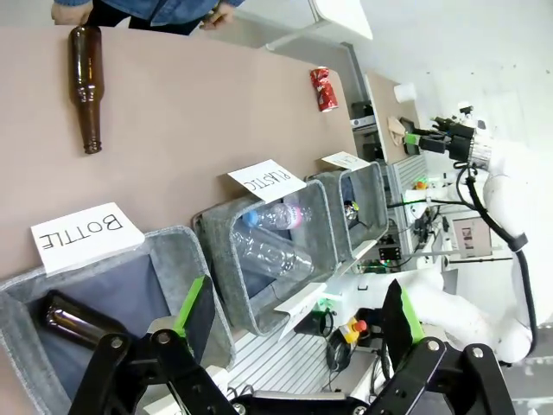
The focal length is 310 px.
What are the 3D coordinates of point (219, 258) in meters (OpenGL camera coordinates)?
(-0.091, -0.073, -0.489)

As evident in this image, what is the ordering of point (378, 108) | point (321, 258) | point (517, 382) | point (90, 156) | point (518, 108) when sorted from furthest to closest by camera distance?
1. point (518, 108)
2. point (517, 382)
3. point (378, 108)
4. point (321, 258)
5. point (90, 156)

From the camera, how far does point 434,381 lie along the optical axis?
0.288 feet

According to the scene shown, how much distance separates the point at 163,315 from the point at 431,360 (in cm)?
45.4

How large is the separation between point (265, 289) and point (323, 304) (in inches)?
16.67

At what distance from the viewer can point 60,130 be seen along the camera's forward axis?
358 mm

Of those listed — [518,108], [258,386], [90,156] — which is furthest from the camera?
[518,108]

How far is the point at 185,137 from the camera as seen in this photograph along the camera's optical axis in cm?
52.8

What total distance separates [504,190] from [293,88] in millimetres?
586

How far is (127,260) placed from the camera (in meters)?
0.422

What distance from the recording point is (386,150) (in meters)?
1.778

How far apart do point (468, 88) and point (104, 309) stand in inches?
136.17

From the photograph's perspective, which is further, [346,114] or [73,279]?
[346,114]

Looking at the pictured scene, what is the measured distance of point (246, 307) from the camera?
1.585 ft

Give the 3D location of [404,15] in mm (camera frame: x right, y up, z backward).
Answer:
(1390, 2134, -2726)

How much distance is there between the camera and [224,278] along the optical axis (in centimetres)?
49.6

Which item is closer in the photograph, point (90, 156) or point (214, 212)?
point (90, 156)

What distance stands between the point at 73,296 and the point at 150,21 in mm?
590

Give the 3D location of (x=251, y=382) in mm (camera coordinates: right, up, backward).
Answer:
(-68, -466, -770)

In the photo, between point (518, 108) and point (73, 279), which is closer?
point (73, 279)

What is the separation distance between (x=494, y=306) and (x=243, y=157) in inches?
147.71

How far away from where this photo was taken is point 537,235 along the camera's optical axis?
1.743 ft

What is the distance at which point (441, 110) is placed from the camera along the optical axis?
2903mm
